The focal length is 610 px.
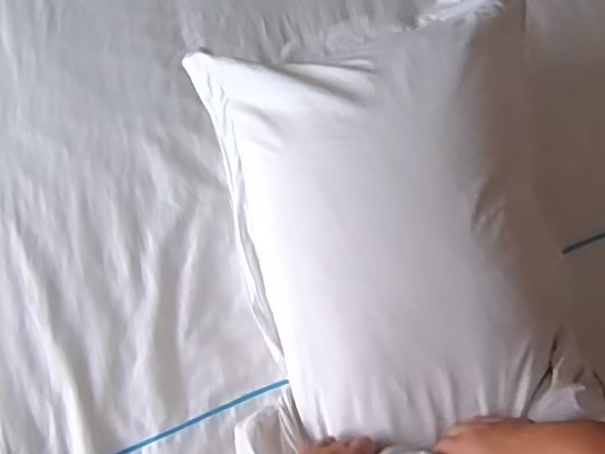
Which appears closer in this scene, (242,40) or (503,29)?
(503,29)

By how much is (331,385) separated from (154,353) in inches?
11.19

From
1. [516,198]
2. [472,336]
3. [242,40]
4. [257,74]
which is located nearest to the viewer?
[472,336]

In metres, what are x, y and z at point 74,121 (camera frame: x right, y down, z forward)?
(-0.336, -0.156, 0.915)

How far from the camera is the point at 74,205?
878 mm

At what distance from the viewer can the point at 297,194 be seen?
28.10 inches

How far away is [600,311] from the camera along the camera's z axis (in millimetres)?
884

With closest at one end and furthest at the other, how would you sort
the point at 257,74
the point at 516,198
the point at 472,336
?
1. the point at 472,336
2. the point at 516,198
3. the point at 257,74

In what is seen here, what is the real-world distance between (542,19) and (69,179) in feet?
2.563

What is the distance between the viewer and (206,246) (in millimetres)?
854

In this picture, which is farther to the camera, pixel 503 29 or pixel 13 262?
pixel 13 262

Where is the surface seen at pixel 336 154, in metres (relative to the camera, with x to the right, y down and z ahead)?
(0.040, -0.083, 0.696)

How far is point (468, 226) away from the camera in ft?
2.057

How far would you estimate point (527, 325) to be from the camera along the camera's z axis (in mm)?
609

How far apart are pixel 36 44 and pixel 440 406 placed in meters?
0.801

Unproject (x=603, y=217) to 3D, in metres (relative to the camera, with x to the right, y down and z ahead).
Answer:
(0.444, -0.015, 0.886)

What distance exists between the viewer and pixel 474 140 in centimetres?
66.8

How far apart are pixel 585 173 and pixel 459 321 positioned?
42.9cm

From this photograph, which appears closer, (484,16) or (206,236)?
(484,16)

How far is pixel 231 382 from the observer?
79.8 cm

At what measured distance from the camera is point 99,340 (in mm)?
818

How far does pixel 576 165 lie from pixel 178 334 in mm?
617

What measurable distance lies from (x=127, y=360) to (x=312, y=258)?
297 millimetres
